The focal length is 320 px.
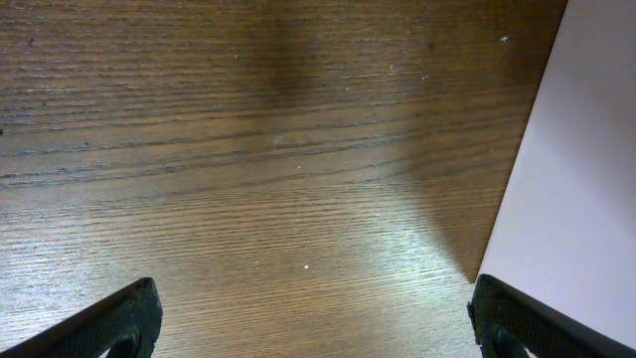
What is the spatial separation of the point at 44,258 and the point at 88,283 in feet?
0.065

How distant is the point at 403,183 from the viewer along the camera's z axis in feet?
0.495

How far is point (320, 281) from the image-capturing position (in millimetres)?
165

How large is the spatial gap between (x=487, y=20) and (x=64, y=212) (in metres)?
0.182

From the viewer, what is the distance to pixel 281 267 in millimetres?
156

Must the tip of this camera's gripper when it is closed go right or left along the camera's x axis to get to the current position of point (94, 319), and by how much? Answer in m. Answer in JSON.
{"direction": "left", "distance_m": 0.047}

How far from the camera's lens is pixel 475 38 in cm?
12.9

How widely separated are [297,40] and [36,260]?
13.6 cm

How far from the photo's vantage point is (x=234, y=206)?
0.452 feet

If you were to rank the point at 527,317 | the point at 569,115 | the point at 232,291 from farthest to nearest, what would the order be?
the point at 232,291 > the point at 569,115 > the point at 527,317

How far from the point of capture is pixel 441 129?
0.470ft

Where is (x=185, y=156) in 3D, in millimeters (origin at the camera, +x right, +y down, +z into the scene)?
(-52, -9, 125)

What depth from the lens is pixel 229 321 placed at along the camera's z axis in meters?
0.164

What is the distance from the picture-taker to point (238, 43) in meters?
0.112

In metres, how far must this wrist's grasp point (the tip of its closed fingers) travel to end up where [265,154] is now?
0.060

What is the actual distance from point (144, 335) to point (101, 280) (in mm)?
71

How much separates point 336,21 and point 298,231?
8.9cm

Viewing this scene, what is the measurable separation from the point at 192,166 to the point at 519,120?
147mm

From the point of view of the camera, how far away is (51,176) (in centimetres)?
11.7

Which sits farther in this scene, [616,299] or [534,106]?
[534,106]

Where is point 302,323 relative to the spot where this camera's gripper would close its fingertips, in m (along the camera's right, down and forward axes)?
(-0.008, 0.045, 0.080)

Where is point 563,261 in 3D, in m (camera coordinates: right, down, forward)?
(0.101, 0.033, 0.132)

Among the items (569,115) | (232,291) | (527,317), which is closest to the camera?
(527,317)

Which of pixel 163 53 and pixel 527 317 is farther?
pixel 163 53

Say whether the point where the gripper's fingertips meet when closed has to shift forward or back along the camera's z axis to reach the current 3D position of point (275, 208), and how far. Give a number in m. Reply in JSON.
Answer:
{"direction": "forward", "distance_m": 0.047}

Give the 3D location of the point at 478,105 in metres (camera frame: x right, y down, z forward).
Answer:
(0.070, -0.033, 0.142)

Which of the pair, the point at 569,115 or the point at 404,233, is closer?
the point at 569,115
